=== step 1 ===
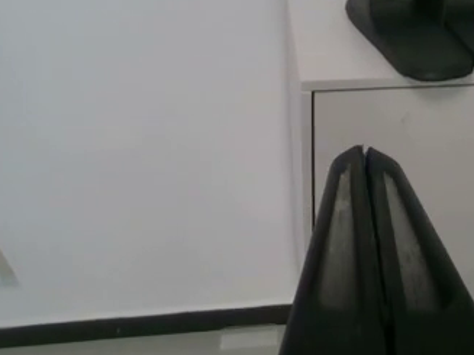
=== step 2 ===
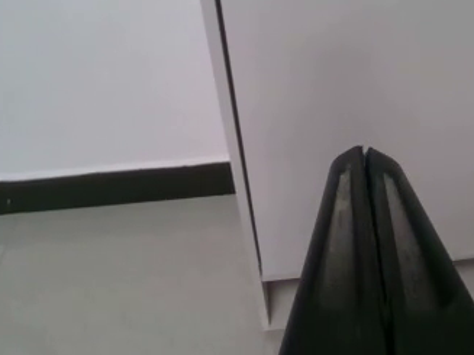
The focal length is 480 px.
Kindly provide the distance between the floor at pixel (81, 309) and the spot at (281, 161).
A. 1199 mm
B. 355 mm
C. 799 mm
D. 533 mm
B
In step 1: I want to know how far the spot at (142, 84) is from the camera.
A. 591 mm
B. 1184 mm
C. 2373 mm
A
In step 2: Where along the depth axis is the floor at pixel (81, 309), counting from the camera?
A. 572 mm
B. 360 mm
A
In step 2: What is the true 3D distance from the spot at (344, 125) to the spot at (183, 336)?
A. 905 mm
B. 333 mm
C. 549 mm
B
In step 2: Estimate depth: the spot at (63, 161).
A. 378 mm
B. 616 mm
B
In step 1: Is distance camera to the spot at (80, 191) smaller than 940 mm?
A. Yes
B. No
A
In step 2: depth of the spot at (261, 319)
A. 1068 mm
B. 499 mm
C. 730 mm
B
